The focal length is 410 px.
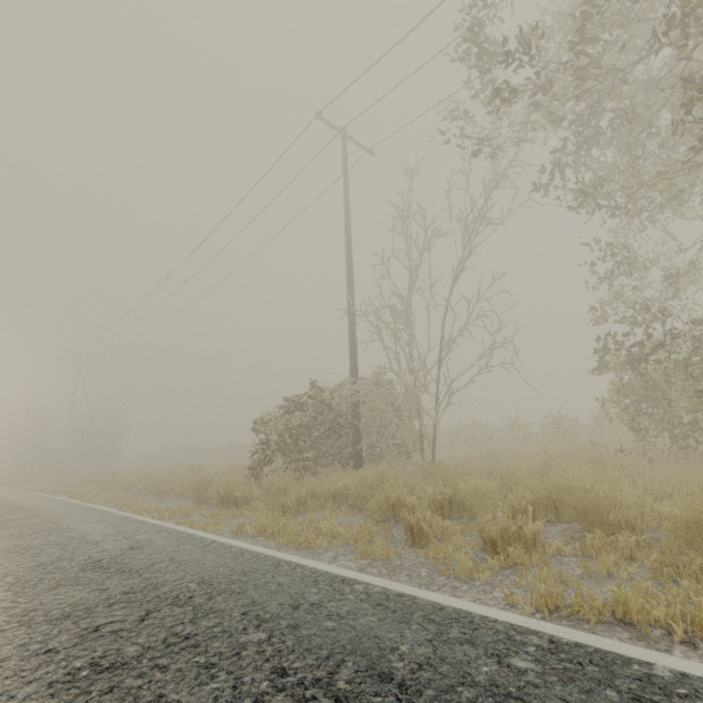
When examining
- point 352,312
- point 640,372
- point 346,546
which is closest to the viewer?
point 346,546

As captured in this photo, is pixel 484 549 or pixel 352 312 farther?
pixel 352 312

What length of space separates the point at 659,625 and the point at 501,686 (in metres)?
1.54

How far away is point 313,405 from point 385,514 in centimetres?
722

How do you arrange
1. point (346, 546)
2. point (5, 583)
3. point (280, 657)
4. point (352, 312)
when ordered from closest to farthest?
point (280, 657) < point (5, 583) < point (346, 546) < point (352, 312)

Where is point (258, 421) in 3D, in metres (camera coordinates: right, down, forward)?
(-2.72, 2.02, 12.08)

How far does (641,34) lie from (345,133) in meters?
8.67

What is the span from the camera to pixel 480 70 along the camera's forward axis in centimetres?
737

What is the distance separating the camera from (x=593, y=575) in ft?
11.6

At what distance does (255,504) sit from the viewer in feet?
26.9

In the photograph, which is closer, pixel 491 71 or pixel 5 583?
pixel 5 583

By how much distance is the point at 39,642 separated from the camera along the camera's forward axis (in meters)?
2.39

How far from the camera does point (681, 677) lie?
5.97 ft

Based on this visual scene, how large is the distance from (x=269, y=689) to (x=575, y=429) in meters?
20.4

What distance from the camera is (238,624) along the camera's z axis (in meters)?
2.53

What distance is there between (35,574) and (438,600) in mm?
3698

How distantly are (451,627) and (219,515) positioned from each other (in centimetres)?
624

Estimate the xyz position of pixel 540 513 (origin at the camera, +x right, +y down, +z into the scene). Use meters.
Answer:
(2.51, 2.14, 5.62)

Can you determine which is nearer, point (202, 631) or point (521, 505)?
point (202, 631)

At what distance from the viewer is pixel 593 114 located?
25.0ft

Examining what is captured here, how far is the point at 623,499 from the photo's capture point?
6.07 m

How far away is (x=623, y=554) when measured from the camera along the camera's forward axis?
389cm
